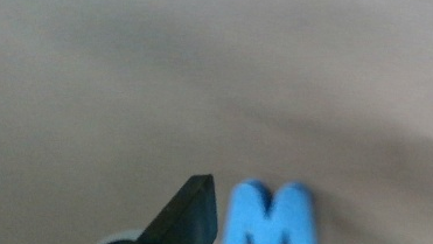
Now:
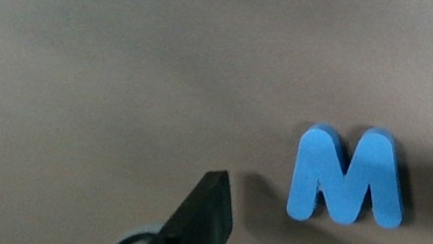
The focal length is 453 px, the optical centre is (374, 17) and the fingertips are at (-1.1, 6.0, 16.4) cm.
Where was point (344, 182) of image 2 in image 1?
[268, 227]
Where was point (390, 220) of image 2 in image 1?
out of view
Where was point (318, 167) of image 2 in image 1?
[246, 214]
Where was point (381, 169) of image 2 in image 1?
[298, 218]
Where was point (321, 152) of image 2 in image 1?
[249, 202]
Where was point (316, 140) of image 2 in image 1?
[245, 193]
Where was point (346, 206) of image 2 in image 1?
out of view
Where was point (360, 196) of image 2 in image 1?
[280, 238]
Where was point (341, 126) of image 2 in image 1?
[269, 180]
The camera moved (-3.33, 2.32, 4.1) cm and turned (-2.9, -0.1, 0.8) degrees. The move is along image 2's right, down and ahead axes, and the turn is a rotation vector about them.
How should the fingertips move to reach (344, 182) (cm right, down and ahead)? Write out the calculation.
In image 1: (268, 227)
Lens distortion: small
Corrected for the turn = (268, 227) rotated by (2.9, 0.1, -0.8) degrees = (274, 201)
Disparity in x = 274 - 344 = -70 px
Pixels from centre = 274 - 374 = -100 px
Depth = (focal length × move right - pixels from centre × move ahead) / disparity = (453 × (-3.33) - (-100) × 4.1) / (-70) = (-1508.49 - (-410)) / (-70) = -1098.49 / (-70) = 15.7 cm
Right of the camera = (x - centre x) × depth / focal length = (344 - 374) × 15.7 / 453 = -1.0 cm
Down from the camera = (y - centre y) × depth / focal length = (182 - 17) × 15.7 / 453 = 5.7 cm
From the fingertips = (right, down, depth) - fingertips = (-1.0, 5.7, 15.7) - (-1.1, 6.0, 16.4) = (0.1, -0.3, -0.7) cm
If I closed now, would that point be between the fingertips? yes
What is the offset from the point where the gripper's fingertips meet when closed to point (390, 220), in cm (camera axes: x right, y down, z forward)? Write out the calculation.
In image 1: out of view, so can't triangulate
Depth ≈ 15.0 cm
Right of the camera = (x - centre x) × depth / focal length = (390 - 374) × 15.0 / 453 = 0.5 cm
Down from the camera = (y - centre y) × depth / focal length = (220 - 17) × 15.0 / 453 = 6.7 cm
From the fingertips = (right, down, depth) - fingertips = (0.5, 6.7, 15.0) - (-1.1, 6.0, 16.4) = (1.6, 0.7, -1.4) cm
If I closed now, would that point be between the fingertips? yes
